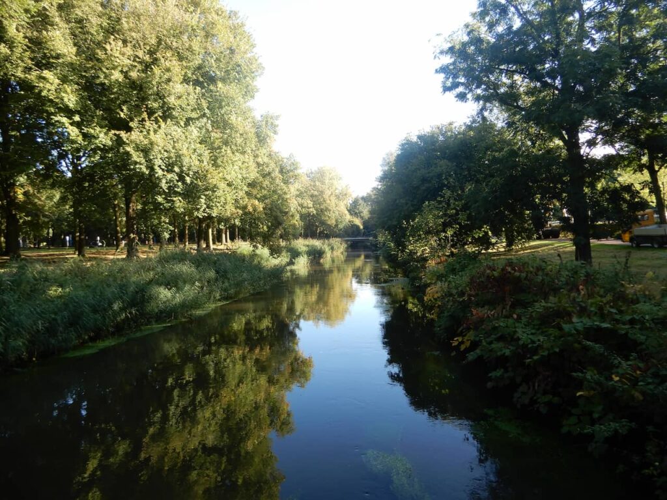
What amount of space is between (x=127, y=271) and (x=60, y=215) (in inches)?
1222

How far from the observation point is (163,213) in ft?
65.0

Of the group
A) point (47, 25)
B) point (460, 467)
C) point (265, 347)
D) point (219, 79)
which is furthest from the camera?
point (219, 79)

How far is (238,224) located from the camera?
95.1ft

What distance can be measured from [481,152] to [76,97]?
1844 cm

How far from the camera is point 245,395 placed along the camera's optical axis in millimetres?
7434

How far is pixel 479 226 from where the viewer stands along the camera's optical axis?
18.5 metres

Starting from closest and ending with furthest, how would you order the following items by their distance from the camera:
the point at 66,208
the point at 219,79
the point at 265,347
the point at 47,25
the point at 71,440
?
the point at 71,440 < the point at 265,347 < the point at 47,25 < the point at 219,79 < the point at 66,208

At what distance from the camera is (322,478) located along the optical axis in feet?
15.6

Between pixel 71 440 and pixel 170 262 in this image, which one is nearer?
pixel 71 440

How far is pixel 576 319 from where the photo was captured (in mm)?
5102

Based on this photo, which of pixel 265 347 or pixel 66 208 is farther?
pixel 66 208

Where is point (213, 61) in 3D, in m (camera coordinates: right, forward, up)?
(-6.41, 20.64, 10.12)

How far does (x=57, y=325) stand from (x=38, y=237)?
4509 centimetres

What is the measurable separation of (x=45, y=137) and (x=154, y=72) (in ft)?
19.2

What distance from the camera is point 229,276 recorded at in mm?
19953

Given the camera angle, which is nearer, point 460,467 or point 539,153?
point 460,467

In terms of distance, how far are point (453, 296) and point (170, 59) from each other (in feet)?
53.3

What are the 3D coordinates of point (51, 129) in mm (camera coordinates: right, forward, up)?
(-11340, 15445, 4826)

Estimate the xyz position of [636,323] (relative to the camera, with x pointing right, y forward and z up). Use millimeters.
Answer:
(3856, 4891, -932)

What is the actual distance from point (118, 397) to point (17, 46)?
14.9 metres

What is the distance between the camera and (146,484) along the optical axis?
15.1 ft

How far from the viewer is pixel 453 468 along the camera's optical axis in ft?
15.8
